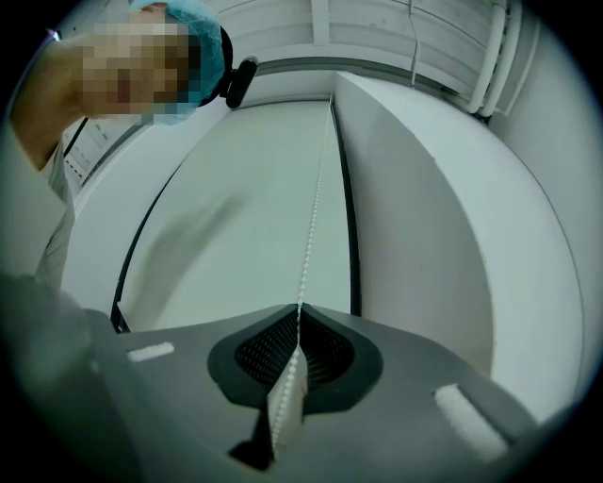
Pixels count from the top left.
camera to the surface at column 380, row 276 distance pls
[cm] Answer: 17.9cm
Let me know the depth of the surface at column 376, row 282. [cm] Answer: 18.9cm
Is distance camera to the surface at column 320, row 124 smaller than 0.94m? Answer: yep
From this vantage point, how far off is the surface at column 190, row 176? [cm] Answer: 40.4cm
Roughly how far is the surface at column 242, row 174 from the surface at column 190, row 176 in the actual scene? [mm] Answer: 222mm
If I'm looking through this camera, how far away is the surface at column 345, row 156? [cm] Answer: 42.2cm
